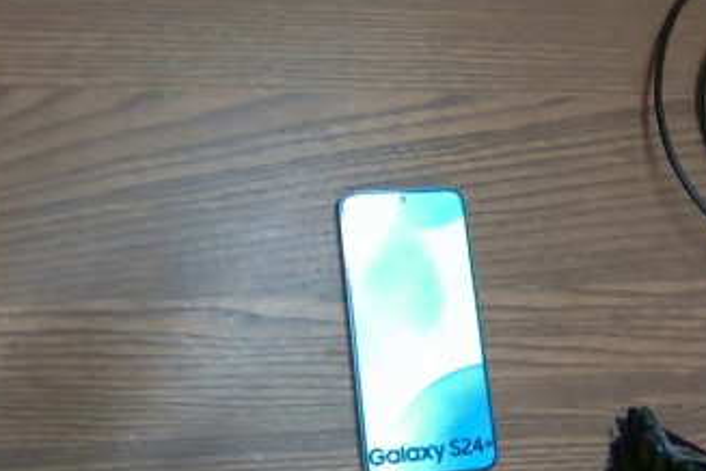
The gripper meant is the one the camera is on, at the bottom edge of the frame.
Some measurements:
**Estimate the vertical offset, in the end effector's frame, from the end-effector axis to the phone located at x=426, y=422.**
19.9 cm down

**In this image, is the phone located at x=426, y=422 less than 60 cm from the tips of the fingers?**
yes

